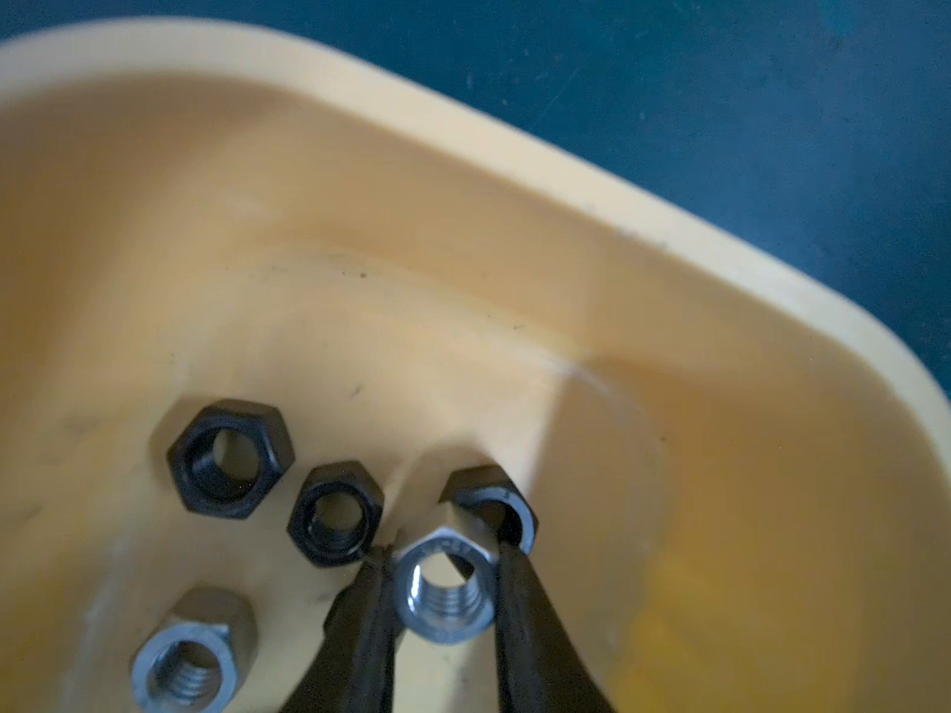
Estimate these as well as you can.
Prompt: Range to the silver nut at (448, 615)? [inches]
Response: 3.4 inches.

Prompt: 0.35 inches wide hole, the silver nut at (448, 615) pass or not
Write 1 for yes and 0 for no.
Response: 0

